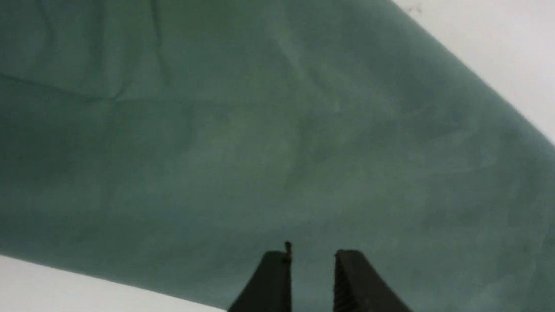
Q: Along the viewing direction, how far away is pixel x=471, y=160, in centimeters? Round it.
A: 23 cm
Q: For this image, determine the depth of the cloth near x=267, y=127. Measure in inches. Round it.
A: 9 in
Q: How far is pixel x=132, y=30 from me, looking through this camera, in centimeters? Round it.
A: 25 cm
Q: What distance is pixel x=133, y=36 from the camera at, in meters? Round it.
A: 0.25 m
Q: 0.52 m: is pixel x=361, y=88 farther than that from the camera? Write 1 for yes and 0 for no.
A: 0
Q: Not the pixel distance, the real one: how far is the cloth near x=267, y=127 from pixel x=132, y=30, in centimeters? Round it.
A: 9 cm
